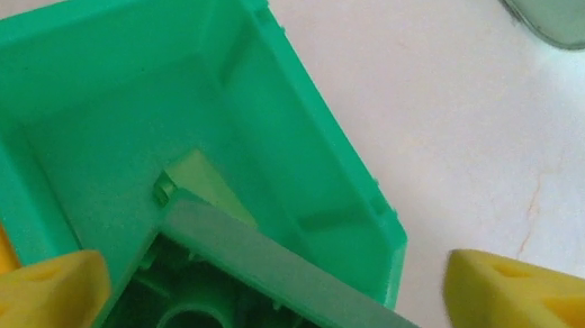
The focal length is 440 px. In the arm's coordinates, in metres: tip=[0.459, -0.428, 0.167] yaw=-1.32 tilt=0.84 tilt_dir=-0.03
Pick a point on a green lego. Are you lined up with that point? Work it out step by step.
Green lego: pixel (279, 273)
Going straight down, the gripper lands at: (275, 273)
Gap right in the picture ~ -0.004 m
Gap up in the picture ~ 0.000 m
Picture right, in the arm's axes = (cos(yaw), sin(yaw)) = (cos(-1.32), sin(-1.32)) = (0.248, -0.969)
Picture up, in the arm's axes = (-sin(yaw), cos(yaw)) = (0.969, 0.248)
Move = gap right * picture right + gap up * picture up = -0.004 * (0.248, -0.969) + 0.000 * (0.969, 0.248) = (-0.001, 0.004) m
Goal = tip + move = (0.459, -0.428) + (-0.001, 0.004) = (0.458, -0.424) m
Distance to move = sqrt((-0.001)**2 + 0.004**2) = 0.004 m
Lined up (within 0.02 m)? 0.004 < 0.02, so yes
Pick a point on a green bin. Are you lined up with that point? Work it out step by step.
Green bin: pixel (78, 12)
Going straight down, the gripper lands at: (275, 273)
Gap right in the picture ~ -0.057 m
Gap up in the picture ~ 0.090 m
Picture right, in the arm's axes = (cos(yaw), sin(yaw)) = (cos(-1.32), sin(-1.32)) = (0.248, -0.969)
Picture up, in the arm's axes = (-sin(yaw), cos(yaw)) = (0.969, 0.248)
Move = gap right * picture right + gap up * picture up = -0.057 * (0.248, -0.969) + 0.090 * (0.969, 0.248) = (0.073, 0.078) m
Goal = tip + move = (0.459, -0.428) + (0.073, 0.078) = (0.532, -0.350) m
Distance to move = sqrt(0.073**2 + 0.078**2) = 0.107 m
Lined up (within 0.02 m)? 0.107 >= 0.02, so no
